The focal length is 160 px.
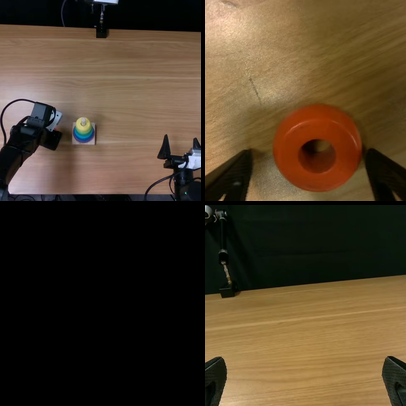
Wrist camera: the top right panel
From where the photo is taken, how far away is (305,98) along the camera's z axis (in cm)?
8.9

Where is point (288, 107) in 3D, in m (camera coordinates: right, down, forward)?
(-0.009, 0.004, 0.090)

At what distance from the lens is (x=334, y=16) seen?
0.08 meters

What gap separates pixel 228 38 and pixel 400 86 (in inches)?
3.70

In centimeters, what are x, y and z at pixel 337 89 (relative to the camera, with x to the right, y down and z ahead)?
(1.7, -0.6, 8.8)

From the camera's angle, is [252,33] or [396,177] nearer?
[396,177]

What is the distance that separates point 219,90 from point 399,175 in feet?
0.30

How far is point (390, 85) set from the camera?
0.09 metres

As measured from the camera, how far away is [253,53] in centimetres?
8.4

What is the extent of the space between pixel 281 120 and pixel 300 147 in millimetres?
22

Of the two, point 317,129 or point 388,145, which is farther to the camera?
point 388,145

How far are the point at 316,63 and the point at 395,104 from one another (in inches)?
1.94

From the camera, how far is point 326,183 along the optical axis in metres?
0.08

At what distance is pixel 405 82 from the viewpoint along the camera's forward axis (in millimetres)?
88

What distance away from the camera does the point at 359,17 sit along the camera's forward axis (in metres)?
0.08

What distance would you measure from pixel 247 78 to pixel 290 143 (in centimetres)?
4.1

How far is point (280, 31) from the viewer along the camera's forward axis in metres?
0.08

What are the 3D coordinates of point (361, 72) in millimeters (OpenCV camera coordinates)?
(30, -15, 87)

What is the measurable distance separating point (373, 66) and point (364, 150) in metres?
0.05

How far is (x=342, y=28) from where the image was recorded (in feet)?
0.27

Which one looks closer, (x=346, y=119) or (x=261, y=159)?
(x=346, y=119)
